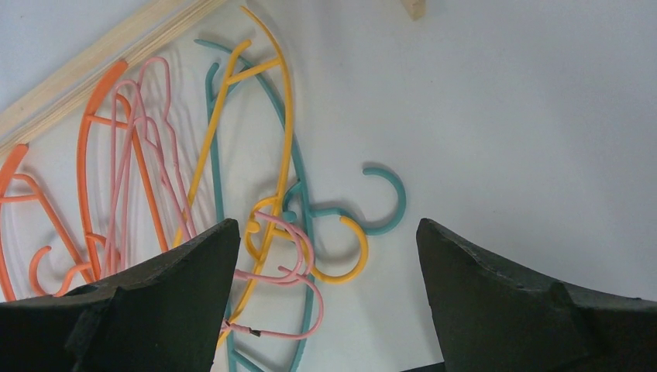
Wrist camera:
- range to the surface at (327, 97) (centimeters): 31.2
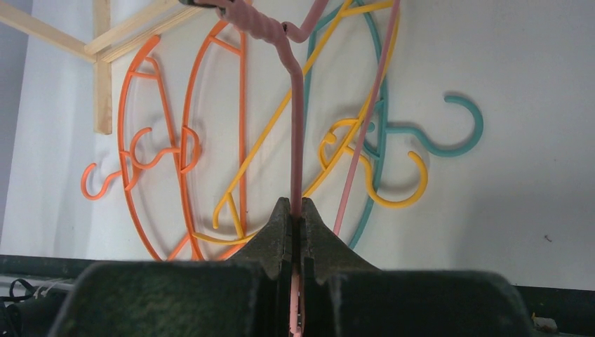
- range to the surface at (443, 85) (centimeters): 29.2
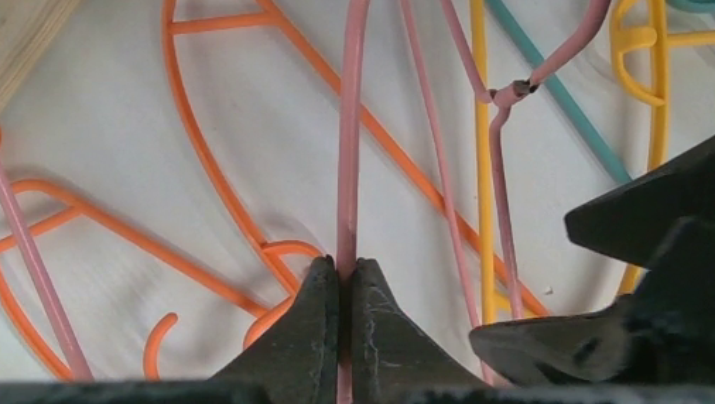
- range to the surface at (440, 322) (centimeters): 32.5
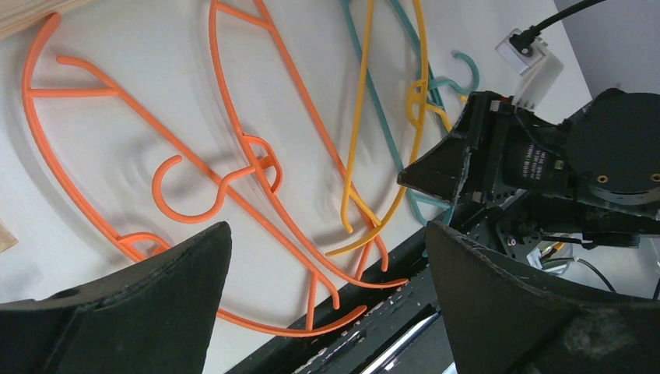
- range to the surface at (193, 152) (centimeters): 31.1
